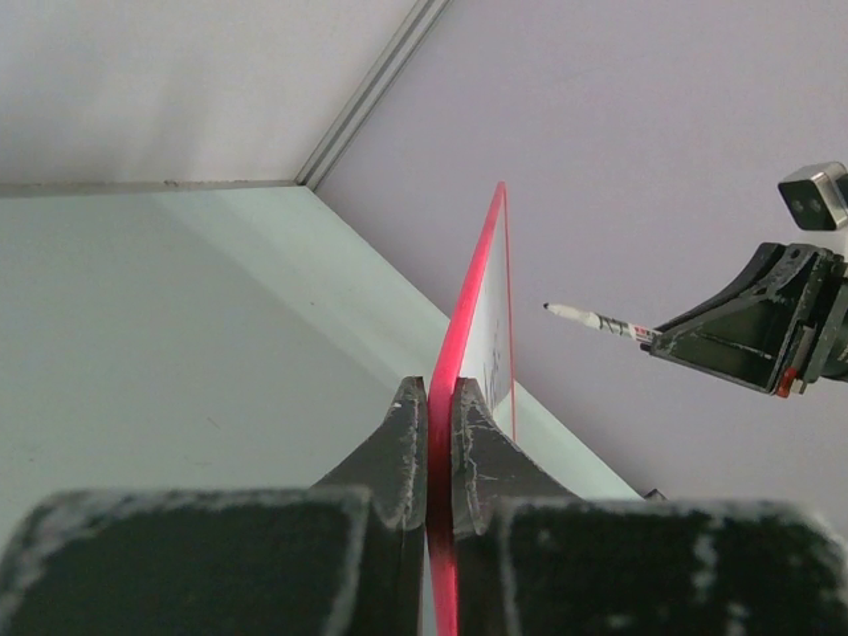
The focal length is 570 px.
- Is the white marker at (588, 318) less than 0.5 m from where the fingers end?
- Yes.
